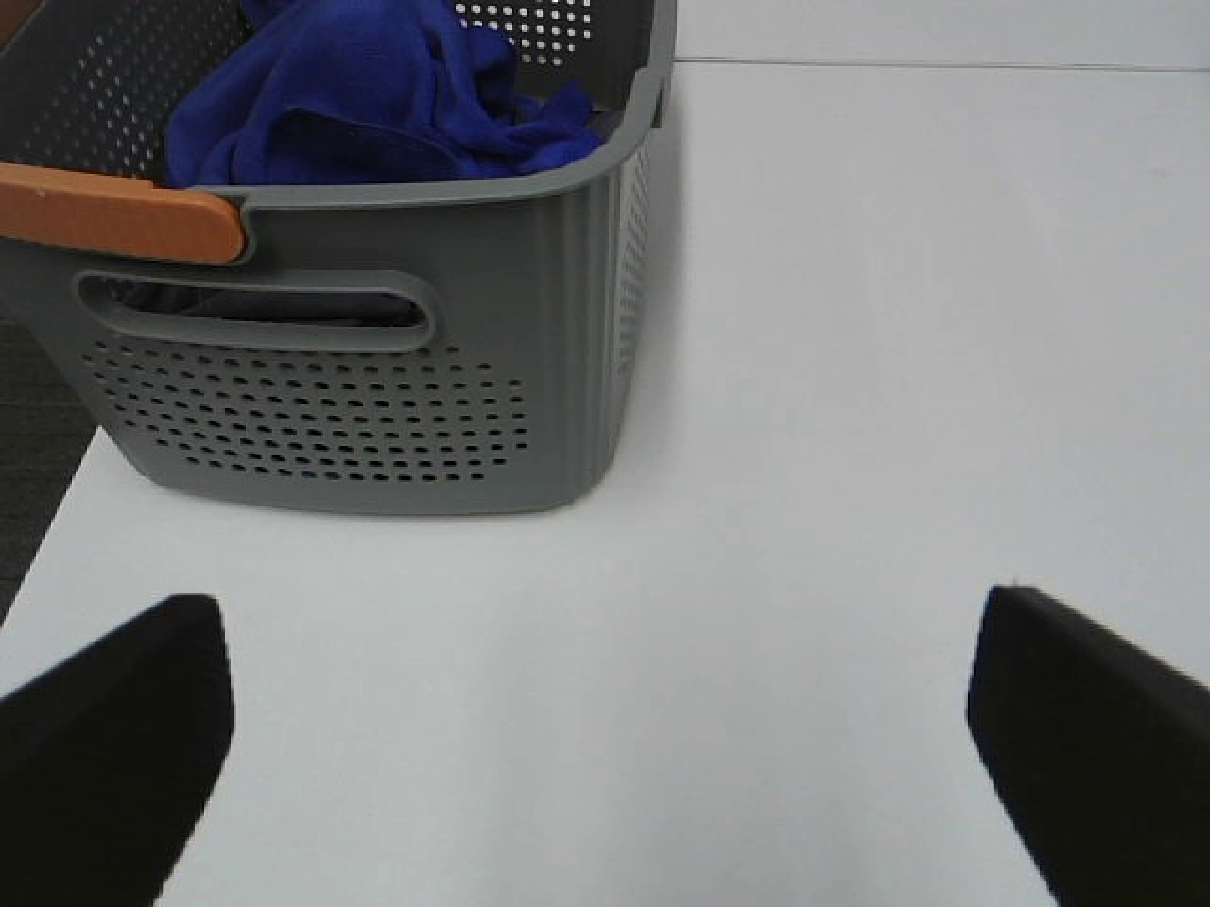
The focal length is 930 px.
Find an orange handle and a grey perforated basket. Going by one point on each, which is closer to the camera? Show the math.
Orange handle: pixel (114, 212), depth ≈ 27.6 cm
Grey perforated basket: pixel (380, 405), depth ≈ 35.9 cm
Comparison: 27.6 < 35.9
Closer to the camera: orange handle
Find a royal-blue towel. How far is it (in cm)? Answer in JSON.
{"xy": [369, 91], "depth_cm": 48.6}
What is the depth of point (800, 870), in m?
0.332
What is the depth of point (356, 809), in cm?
34.6
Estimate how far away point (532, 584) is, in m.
0.406
